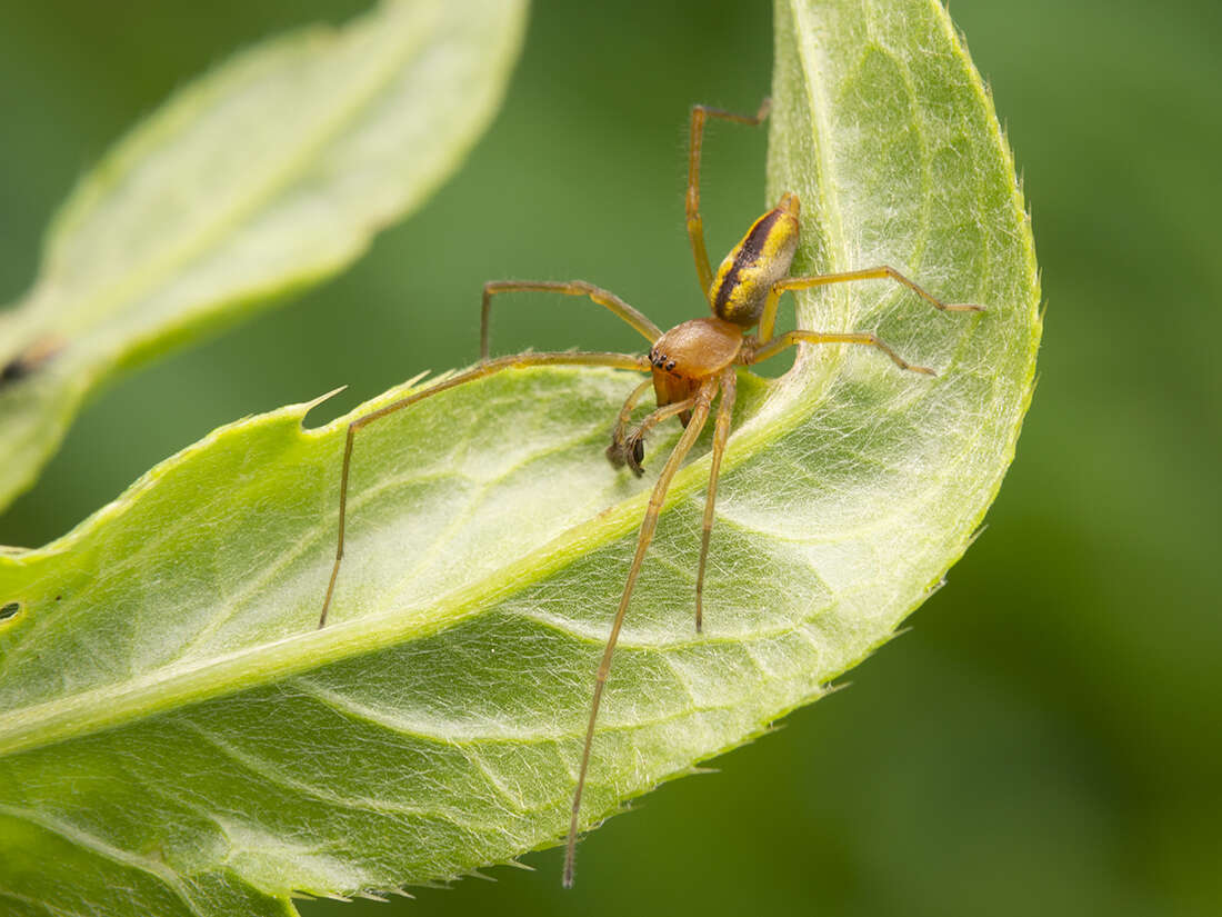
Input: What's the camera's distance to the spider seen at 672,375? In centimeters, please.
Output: 5 cm.
